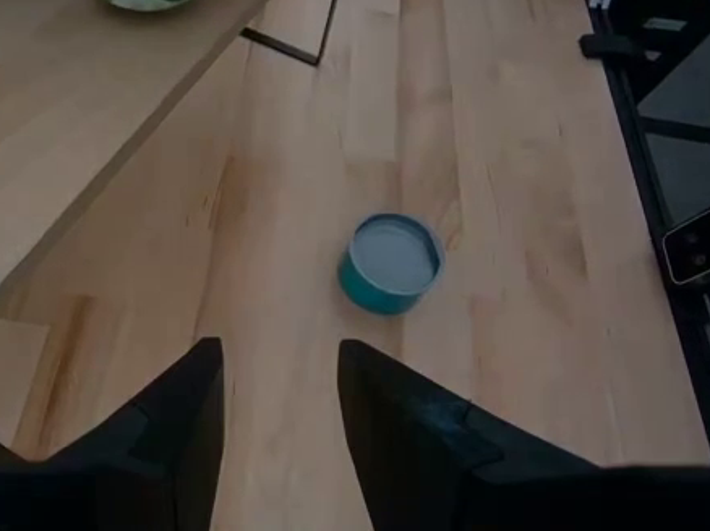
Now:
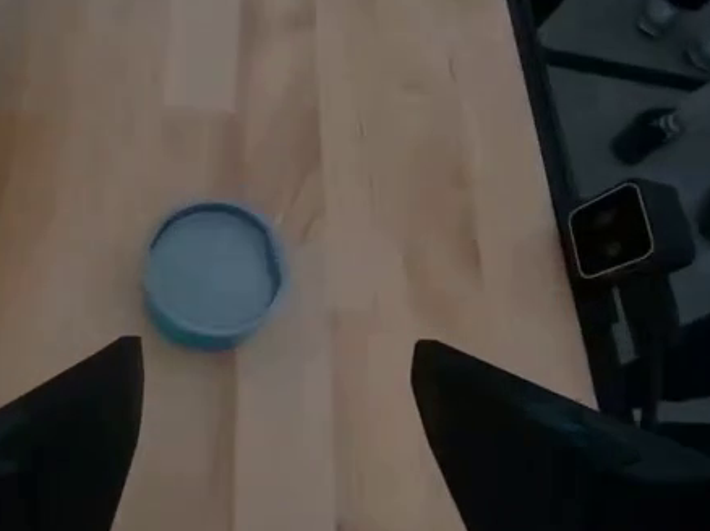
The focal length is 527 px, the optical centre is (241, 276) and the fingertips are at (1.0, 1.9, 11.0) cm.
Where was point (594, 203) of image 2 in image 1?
[682, 227]
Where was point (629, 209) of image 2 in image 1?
out of view
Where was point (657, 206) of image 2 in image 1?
out of view
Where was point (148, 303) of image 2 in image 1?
[345, 276]
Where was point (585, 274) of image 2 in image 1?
[677, 281]
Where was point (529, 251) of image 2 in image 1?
[631, 269]
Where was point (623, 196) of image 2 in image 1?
[705, 220]
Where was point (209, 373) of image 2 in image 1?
[384, 330]
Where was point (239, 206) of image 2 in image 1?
[409, 217]
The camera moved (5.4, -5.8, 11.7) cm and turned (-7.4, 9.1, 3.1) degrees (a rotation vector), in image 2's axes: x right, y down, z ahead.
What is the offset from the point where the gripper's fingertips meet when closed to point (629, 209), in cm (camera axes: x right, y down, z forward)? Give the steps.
Same point in image 1: out of view, so can't triangulate
Depth ~ 26.7 cm
Right of the camera ~ 20.0 cm
Down from the camera ~ -3.5 cm
Offset = (right, down, depth) - fingertips = (20.0, -3.5, 26.7) - (1.0, 1.9, 11.0) = (19.0, -5.4, 15.7) cm
If I closed now, would that point be between the fingertips? no
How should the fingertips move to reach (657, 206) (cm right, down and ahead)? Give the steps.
Same point in image 1: out of view, so can't triangulate
Depth ~ 26.2 cm
Right of the camera ~ 21.0 cm
Down from the camera ~ -3.6 cm
Offset = (right, down, depth) - fingertips = (21.0, -3.6, 26.2) - (1.0, 1.9, 11.0) = (20.0, -5.5, 15.2) cm
If I closed now, would that point be between the fingertips? no
